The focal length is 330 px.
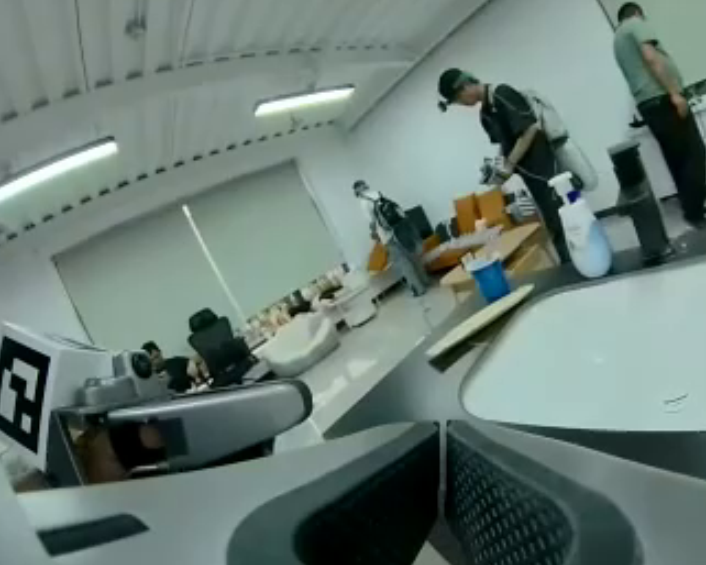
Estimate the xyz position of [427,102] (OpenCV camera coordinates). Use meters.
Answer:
(0.891, -2.366, 3.915)

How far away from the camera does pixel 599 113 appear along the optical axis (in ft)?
8.037

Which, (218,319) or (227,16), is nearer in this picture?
(227,16)

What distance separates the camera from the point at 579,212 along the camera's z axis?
0.407 meters

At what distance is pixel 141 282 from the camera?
3.938 meters

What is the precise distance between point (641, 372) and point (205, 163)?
4929mm

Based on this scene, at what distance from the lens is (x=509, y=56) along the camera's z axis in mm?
2870

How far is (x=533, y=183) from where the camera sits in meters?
1.789

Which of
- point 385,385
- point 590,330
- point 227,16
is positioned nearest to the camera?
point 590,330

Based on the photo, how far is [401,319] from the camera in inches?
143.95

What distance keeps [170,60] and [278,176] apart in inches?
105.98

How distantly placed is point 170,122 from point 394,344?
10.123ft

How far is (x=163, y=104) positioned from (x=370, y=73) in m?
2.575

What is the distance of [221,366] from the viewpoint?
3.933m

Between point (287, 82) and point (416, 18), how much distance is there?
1.597 meters

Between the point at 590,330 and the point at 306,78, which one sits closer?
the point at 590,330

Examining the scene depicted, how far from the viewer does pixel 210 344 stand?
13.019 ft

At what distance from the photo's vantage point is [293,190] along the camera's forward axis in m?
4.984

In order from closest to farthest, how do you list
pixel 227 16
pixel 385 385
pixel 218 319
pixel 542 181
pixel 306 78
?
pixel 385 385, pixel 542 181, pixel 227 16, pixel 306 78, pixel 218 319

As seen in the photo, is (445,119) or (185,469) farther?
(445,119)

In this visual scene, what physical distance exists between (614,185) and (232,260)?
4.710 m

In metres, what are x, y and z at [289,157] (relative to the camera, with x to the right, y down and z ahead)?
(-1.000, -1.844, 4.879)

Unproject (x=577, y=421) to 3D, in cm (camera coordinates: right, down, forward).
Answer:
(18.8, 12.7, 23.6)
